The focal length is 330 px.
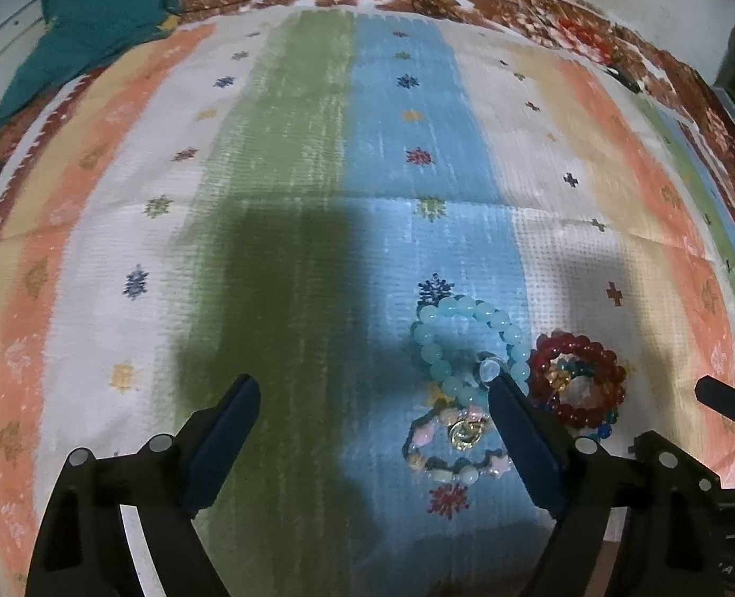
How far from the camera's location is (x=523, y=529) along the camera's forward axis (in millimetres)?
133

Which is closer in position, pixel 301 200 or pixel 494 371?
pixel 494 371

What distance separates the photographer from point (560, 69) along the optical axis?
0.348 metres

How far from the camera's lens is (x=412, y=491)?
0.141 metres

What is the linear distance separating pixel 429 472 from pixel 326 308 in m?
0.103

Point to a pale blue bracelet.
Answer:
(468, 346)

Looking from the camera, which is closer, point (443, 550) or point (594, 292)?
point (443, 550)

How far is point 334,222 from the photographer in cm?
19.8

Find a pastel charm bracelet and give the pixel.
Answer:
(449,447)

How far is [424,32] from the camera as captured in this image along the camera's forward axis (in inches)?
13.21

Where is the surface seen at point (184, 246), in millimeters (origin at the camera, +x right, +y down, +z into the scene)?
(-116, -32, 181)

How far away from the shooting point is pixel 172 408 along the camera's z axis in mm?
144

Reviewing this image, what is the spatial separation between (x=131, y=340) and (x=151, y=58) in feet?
1.373

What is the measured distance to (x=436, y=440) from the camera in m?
0.153

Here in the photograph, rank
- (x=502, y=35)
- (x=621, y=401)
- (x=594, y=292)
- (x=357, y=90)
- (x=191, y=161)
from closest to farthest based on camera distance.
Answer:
(x=621, y=401)
(x=594, y=292)
(x=191, y=161)
(x=357, y=90)
(x=502, y=35)

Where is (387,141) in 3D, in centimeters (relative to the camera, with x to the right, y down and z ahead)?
(1.5, -12.1, 23.3)

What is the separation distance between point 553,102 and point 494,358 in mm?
333

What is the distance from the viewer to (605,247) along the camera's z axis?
20.7cm

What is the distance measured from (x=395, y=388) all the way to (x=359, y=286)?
2.35 inches
